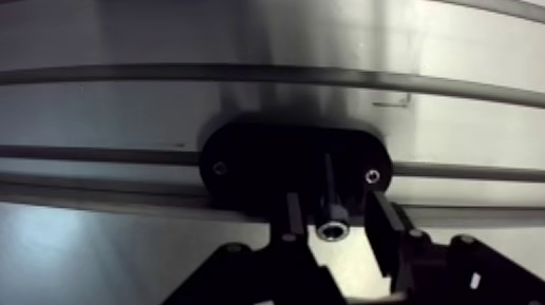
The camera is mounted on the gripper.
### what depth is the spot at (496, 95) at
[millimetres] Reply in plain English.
Along the camera's viewing axis, the spot at (496, 95) is 204 mm out.

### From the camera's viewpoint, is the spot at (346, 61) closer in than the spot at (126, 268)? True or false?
True

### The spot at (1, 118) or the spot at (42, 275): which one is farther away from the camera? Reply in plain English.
In this photo, of the spot at (1, 118) and the spot at (42, 275), the more distant one is the spot at (42, 275).

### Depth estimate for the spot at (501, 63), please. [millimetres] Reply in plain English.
The estimated depth of the spot at (501, 63) from the camera is 193 mm.

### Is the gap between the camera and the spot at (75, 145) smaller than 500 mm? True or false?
True

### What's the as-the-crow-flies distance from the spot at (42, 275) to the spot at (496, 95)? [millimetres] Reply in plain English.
The spot at (42, 275) and the spot at (496, 95) are 325 mm apart.

